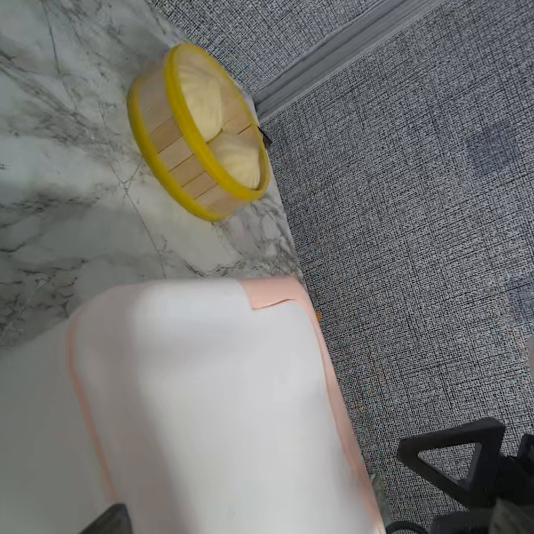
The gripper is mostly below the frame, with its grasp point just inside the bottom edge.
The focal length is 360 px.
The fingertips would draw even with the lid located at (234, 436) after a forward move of 4.4 centimetres.
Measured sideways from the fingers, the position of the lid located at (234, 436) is 2.7 centimetres left.
